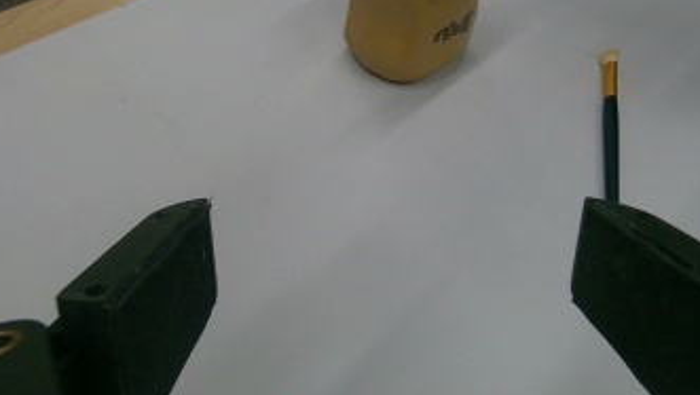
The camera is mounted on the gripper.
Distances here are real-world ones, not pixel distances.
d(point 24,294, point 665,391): 23.9 cm.
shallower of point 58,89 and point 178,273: Point 178,273.
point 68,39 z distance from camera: 31.8 cm.
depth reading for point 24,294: 20.6 cm.
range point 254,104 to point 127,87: 8.4 cm.
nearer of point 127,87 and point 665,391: Point 665,391.
